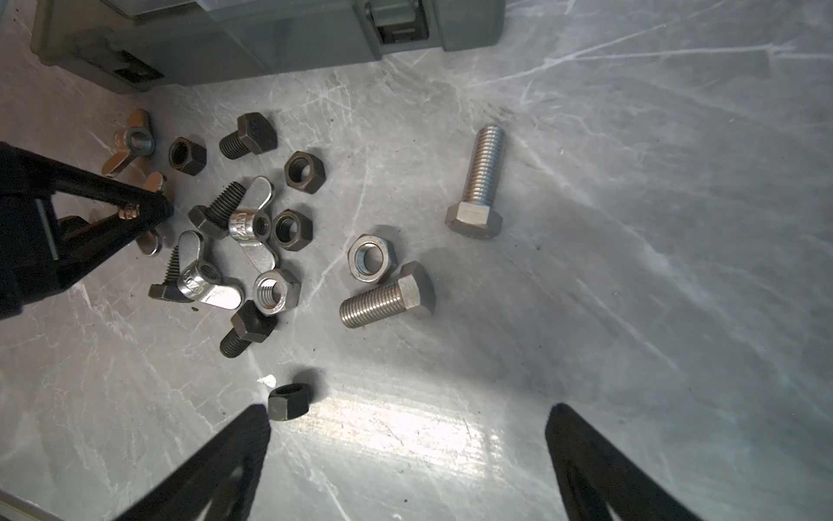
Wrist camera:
Q: If the black hex nut near (186, 153) were shoved sideways into the long silver screw near (473, 218), which side of the black hex nut near (186, 153) would take the hit, right or left, as the camera sees it?
(A) left (B) right
A: (B)
Q: Which half of the picture (right or left) would you mask so that the black hex nut near (186, 153) disappears?
(A) left (B) right
A: (A)
Q: If a depth image from this camera shows near things brighter, would the long silver screw near (473, 218) appear brighter than the black hex nut near (186, 153)?
(A) no (B) yes
A: (B)
